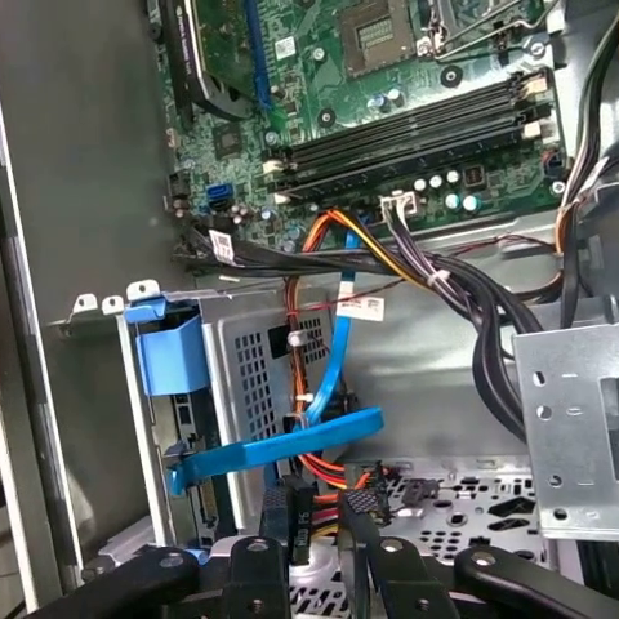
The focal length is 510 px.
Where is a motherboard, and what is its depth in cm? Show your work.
Position in the image: (308, 106)
Edge pixels: (168, 125), (559, 125)
Apparent size = 559 − 168 = 391 px
True size ≈ 25.1 cm
Distance from the camera = focal length × true size / apparent size = 510 × 25.1 / 391 = 32.7 cm
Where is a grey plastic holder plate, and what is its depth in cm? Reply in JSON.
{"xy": [564, 366], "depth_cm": 14.3}
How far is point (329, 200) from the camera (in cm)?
31.4
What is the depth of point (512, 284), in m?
0.294
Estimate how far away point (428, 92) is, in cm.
28.8
